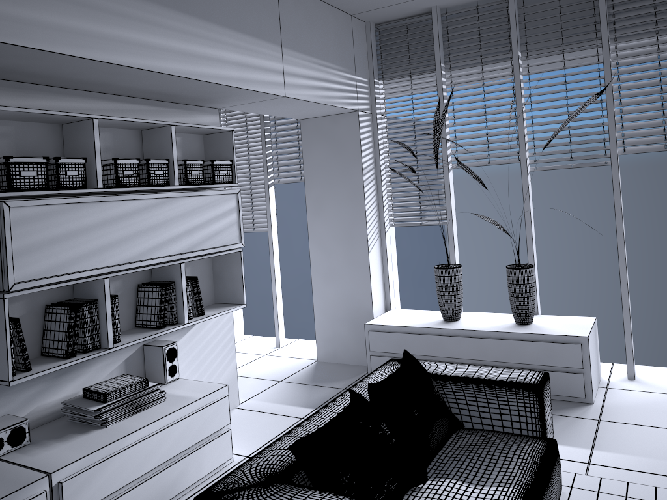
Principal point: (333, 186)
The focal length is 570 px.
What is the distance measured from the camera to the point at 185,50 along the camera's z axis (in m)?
3.18

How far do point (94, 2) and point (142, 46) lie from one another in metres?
0.32

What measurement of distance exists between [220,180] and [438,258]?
1406 cm

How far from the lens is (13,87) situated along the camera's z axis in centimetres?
293

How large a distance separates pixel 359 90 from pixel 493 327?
2.25 meters

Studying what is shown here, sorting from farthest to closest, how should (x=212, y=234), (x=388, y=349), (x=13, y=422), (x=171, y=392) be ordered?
1. (x=388, y=349)
2. (x=212, y=234)
3. (x=171, y=392)
4. (x=13, y=422)

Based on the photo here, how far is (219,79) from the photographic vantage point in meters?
3.41

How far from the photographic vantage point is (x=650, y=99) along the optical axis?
423 cm

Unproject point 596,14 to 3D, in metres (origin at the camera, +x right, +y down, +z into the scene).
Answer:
(2.01, -1.31, 4.38)

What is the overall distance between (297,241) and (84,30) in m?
10.1

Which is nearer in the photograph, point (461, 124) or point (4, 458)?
point (4, 458)

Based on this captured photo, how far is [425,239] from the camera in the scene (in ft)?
54.7

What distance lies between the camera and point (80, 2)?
2609mm

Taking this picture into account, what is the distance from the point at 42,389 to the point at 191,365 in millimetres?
1079

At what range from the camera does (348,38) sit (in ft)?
16.1

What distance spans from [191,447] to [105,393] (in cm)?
56

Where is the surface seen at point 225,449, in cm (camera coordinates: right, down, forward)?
(-62, 151, 328)

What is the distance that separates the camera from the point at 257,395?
4461 mm

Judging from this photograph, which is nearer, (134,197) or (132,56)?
(132,56)

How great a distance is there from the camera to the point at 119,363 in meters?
3.38

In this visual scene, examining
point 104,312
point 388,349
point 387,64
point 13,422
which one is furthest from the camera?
point 387,64

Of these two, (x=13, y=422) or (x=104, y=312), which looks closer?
(x=13, y=422)

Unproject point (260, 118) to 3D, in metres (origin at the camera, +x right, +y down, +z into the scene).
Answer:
(-0.74, -0.69, 5.86)
